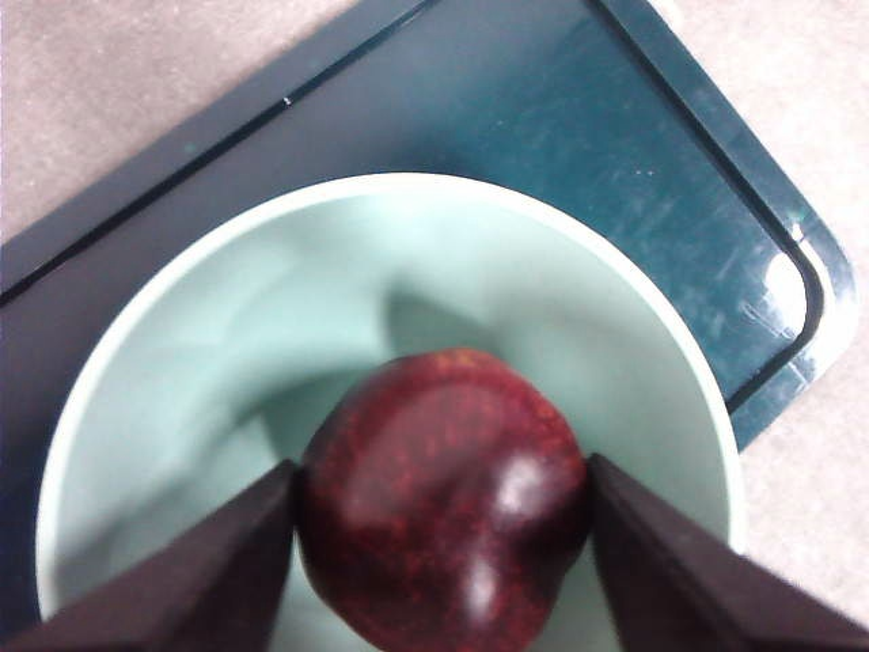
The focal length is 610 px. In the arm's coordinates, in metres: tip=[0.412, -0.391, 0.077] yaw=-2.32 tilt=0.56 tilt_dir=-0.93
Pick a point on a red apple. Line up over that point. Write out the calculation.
Red apple: pixel (444, 488)
Going straight down, the gripper lands at: (449, 475)
Offset right in the picture: about -0.004 m
Offset up in the picture: about -0.001 m
Picture right, in the arm's axes = (cos(yaw), sin(yaw)) = (cos(-2.32), sin(-2.32)) = (-0.681, -0.732)
Picture up, in the arm's axes = (-sin(yaw), cos(yaw)) = (0.732, -0.681)
Move = offset right * picture right + offset up * picture up = -0.004 * (-0.681, -0.732) + (-0.001) * (0.732, -0.681) = (0.002, 0.004) m
Goal = tip + move = (0.412, -0.391) + (0.002, 0.004) = (0.414, -0.387) m
Distance to move = sqrt(0.002^2 + 0.004^2) = 0.004 m
Already lined up (within 0.02 m)? 0.004 < 0.02, so yes
